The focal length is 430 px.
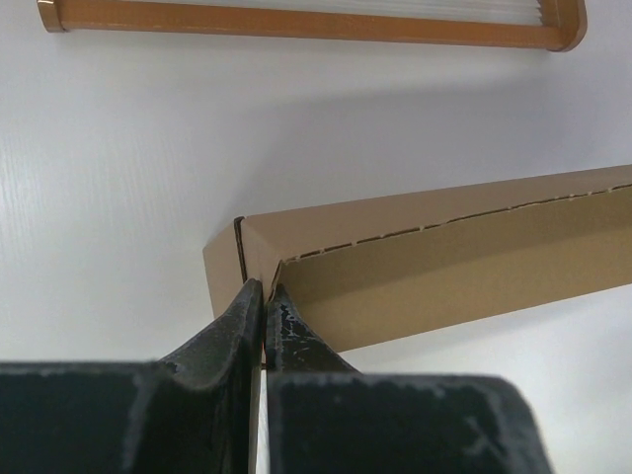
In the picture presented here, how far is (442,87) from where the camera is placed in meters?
0.419

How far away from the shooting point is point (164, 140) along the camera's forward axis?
33.0 cm

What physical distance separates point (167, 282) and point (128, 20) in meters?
0.199

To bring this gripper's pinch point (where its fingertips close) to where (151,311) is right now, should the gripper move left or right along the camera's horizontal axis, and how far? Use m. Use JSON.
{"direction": "left", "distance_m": 0.109}

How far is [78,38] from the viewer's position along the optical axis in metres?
0.314

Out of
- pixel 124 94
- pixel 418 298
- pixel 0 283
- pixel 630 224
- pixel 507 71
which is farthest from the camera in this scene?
pixel 507 71

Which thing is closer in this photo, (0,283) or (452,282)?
(452,282)

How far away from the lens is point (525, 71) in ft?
1.488

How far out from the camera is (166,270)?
1.058 feet

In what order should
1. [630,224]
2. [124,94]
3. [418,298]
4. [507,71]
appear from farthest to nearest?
[507,71] → [124,94] → [630,224] → [418,298]

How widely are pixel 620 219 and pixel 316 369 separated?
9.68 inches

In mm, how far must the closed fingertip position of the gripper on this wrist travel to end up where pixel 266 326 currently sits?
42

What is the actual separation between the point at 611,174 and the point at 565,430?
0.991ft

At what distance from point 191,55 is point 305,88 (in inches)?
3.91

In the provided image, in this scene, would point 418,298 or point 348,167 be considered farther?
point 348,167

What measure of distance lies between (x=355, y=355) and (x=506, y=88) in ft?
1.007

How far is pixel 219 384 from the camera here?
0.202 feet

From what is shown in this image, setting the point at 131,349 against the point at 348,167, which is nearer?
the point at 131,349

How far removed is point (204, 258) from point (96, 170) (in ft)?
0.347

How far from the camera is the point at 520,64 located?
1.484 feet

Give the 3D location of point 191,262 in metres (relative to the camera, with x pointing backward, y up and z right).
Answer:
(-0.329, -0.020, -0.099)

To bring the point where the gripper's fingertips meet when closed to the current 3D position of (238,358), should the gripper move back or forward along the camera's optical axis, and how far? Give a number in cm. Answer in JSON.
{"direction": "back", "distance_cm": 6.7}

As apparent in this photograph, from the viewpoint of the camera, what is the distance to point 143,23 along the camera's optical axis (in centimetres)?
31.1

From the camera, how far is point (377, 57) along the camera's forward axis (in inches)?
15.65

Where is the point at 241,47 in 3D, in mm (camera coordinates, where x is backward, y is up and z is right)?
(-356, 160, -63)

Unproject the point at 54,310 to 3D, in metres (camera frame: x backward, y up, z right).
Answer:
(-0.295, -0.053, -0.190)

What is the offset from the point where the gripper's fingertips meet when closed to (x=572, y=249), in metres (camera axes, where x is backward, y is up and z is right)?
(-0.094, 0.012, 0.157)
